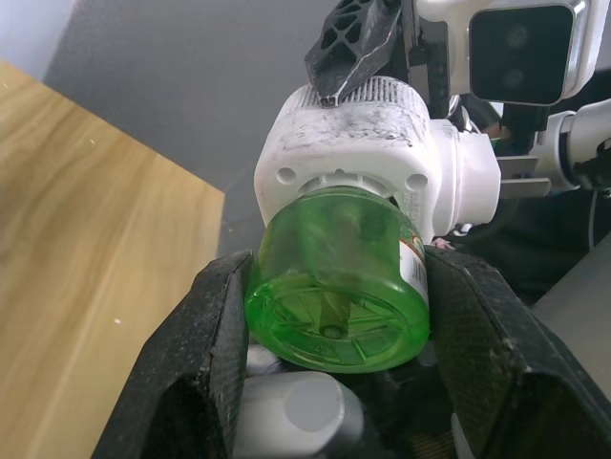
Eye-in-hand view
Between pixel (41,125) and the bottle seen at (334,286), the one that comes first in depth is the bottle seen at (334,286).
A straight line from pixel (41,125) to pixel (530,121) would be forty-two centimetres long.
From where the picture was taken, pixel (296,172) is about ten centimetres away.
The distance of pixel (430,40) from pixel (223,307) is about fourteen centimetres.
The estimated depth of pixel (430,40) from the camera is fifteen centimetres.
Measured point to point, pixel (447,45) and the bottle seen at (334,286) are thirteen centimetres apart.
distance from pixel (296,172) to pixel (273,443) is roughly thirty-five centimetres
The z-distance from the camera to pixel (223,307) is seven centimetres.
